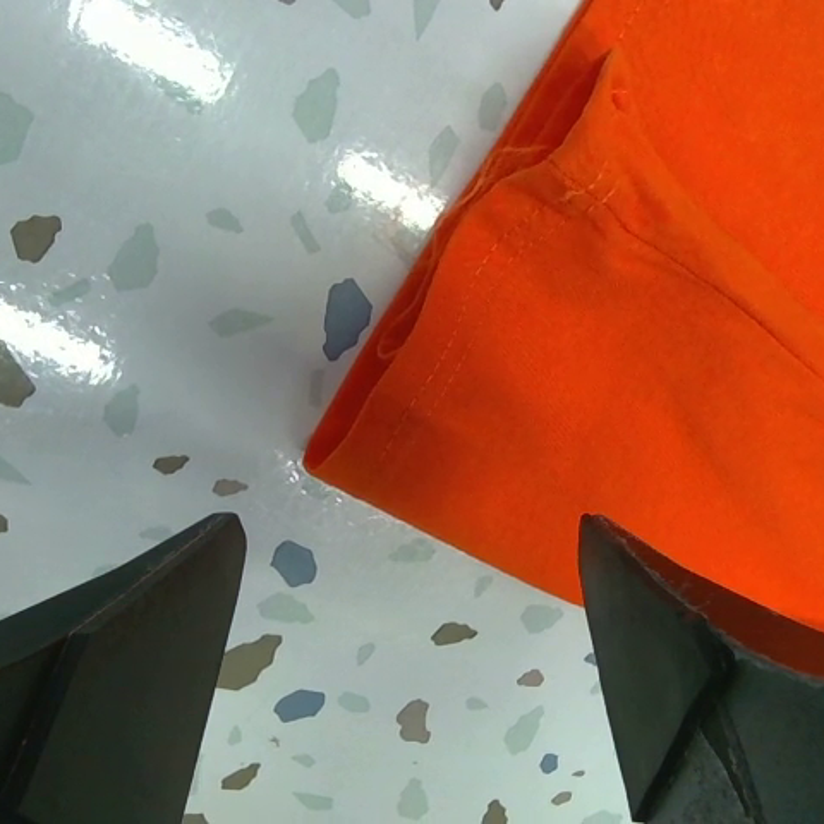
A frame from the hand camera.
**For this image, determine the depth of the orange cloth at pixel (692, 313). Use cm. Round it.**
21 cm

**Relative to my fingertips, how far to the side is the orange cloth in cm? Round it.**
right: 8 cm

